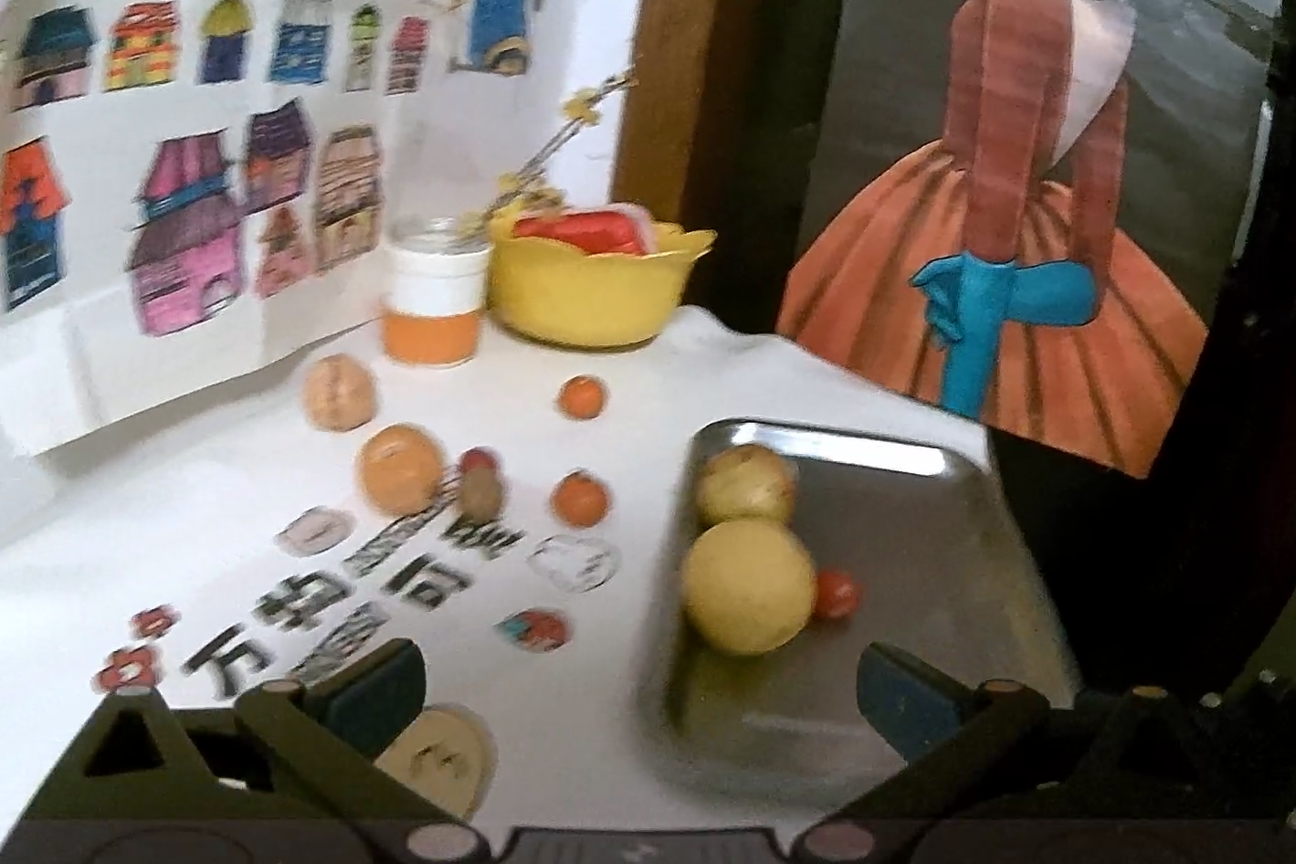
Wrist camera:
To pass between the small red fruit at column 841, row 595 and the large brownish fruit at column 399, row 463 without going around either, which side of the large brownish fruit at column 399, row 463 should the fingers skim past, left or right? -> right
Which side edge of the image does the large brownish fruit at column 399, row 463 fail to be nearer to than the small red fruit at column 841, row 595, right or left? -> right
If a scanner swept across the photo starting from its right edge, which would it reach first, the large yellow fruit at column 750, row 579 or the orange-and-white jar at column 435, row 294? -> the large yellow fruit
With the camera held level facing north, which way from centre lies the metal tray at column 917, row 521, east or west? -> east
